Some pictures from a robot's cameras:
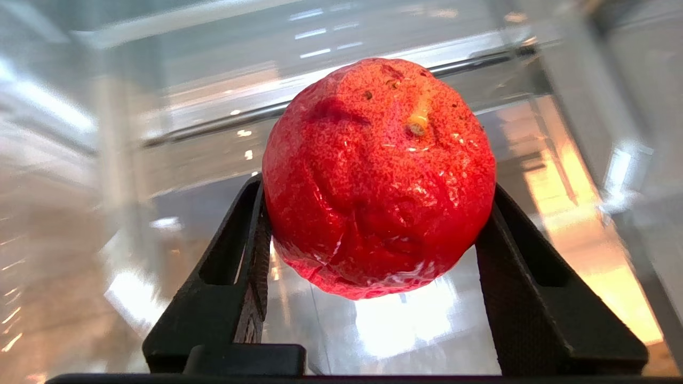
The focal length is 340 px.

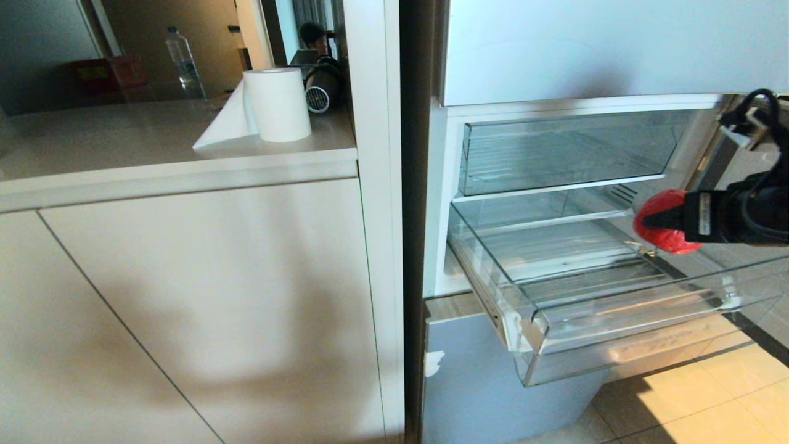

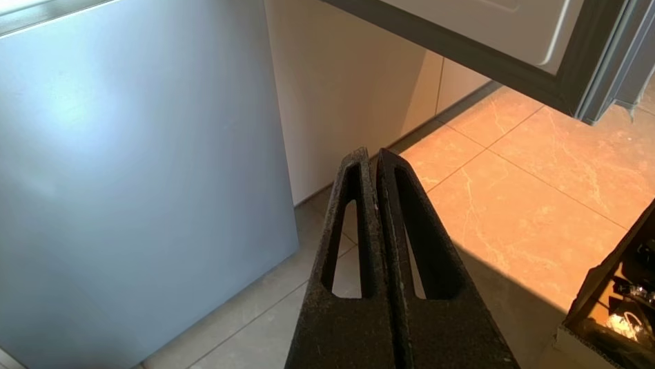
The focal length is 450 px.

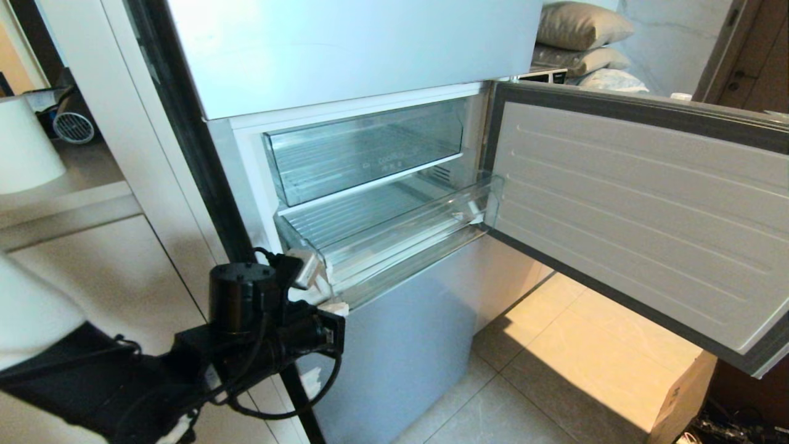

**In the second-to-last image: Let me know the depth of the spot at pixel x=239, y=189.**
934 millimeters.

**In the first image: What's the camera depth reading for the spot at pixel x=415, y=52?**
382 millimeters.

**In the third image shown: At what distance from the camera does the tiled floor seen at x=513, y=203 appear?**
1314 millimeters.

